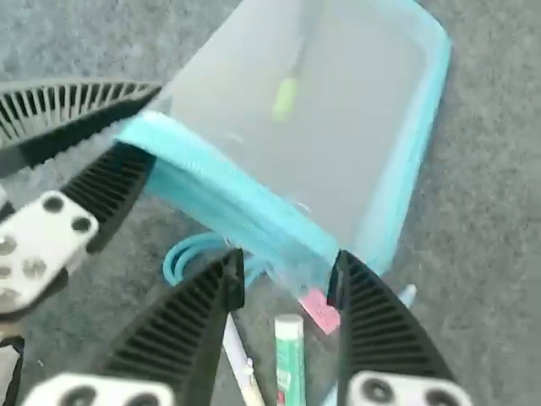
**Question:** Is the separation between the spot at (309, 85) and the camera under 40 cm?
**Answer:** yes

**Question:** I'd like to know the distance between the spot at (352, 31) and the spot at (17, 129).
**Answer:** 22.1 cm

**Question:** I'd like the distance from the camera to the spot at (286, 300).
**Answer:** 27.2 cm

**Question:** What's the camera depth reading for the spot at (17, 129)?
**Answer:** 15.1 cm

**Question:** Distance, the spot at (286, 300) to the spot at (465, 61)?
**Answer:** 21.8 cm

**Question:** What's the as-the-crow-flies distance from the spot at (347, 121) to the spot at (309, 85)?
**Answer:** 3.7 cm

